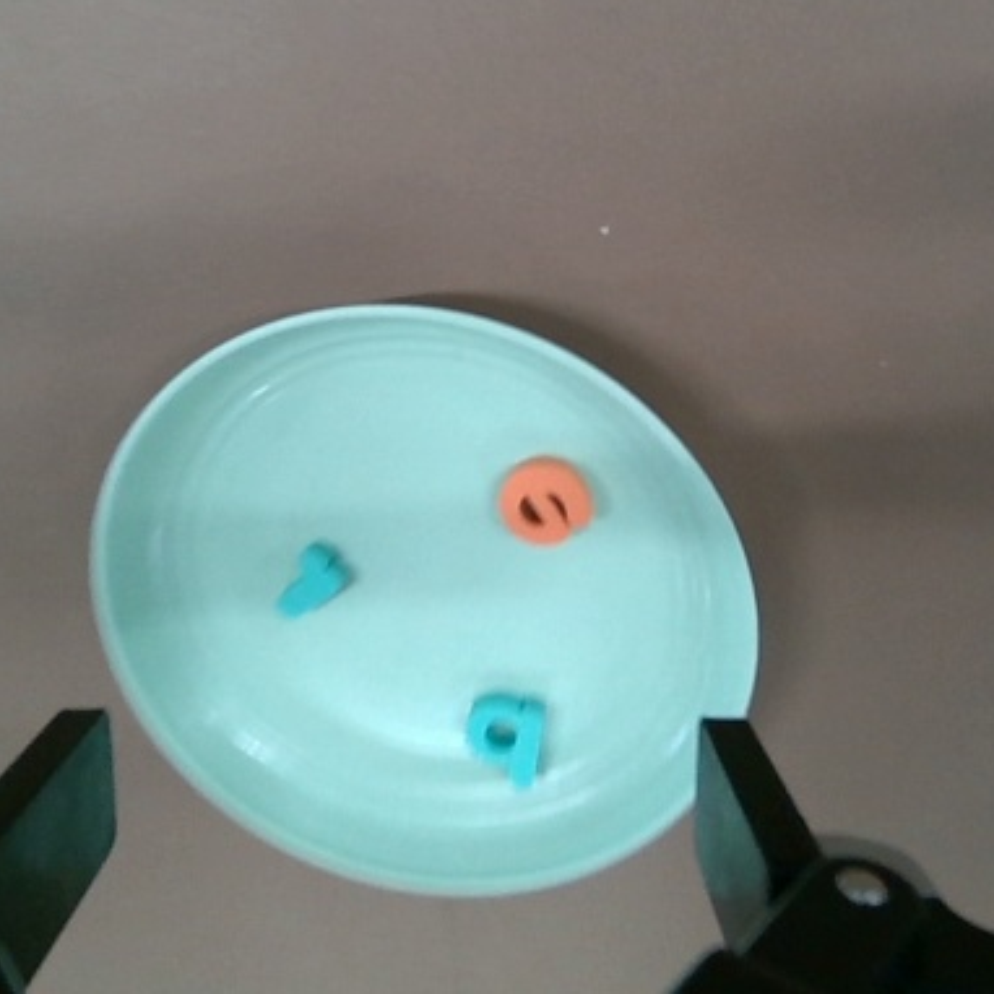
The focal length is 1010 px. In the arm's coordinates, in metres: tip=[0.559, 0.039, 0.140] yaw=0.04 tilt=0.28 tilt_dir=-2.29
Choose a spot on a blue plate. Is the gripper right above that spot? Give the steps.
Blue plate: at (360, 433)
Spot straight below the gripper: (530, 433)
Offset right in the picture ≈ -0.051 m
Offset up in the picture ≈ -0.004 m
Picture right, in the arm's axes = (cos(yaw), sin(yaw)) = (cos(0.04), sin(0.04)) = (0.999, 0.040)
Picture up, in the arm's axes = (-sin(yaw), cos(yaw)) = (-0.040, 0.999)
Move = offset right * picture right + offset up * picture up = -0.051 * (0.999, 0.040) + (-0.004) * (-0.040, 0.999) = (-0.051, -0.006) m
New position = tip + move = (0.559, 0.039) + (-0.051, -0.006) = (0.508, 0.033) m
Distance to move = sqrt((-0.051)^2 + (-0.006)^2) = 0.051 m
Lined up (within 0.02 m)? 0.051 >= 0.02, so no
